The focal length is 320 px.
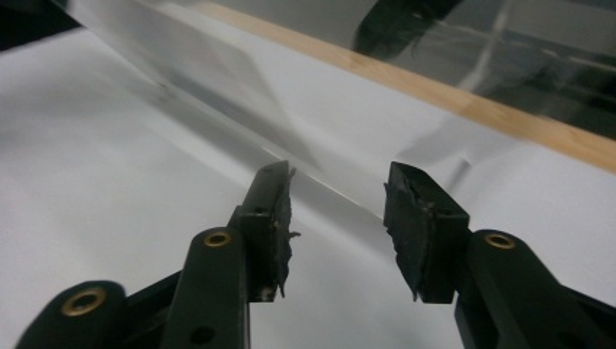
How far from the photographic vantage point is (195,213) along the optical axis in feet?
0.820

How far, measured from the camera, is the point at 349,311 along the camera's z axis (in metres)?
0.200

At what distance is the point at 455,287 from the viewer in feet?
0.269

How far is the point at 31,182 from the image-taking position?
27.1 cm

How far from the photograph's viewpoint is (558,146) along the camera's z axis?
33.4cm

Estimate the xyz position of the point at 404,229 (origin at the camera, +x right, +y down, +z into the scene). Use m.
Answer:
(0.029, 0.016, 0.093)

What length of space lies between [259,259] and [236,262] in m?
0.011

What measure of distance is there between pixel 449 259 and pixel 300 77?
0.343 meters

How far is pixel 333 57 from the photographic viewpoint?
46.7 cm

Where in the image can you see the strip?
(218, 93)

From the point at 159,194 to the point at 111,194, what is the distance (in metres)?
0.040

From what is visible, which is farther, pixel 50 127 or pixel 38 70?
pixel 38 70

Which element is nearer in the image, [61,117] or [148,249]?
[148,249]

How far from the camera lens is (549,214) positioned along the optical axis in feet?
0.832

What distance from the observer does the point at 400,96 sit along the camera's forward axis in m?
0.364

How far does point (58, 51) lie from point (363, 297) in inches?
19.98

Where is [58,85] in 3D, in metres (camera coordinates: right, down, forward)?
(-0.299, -0.107, 0.376)
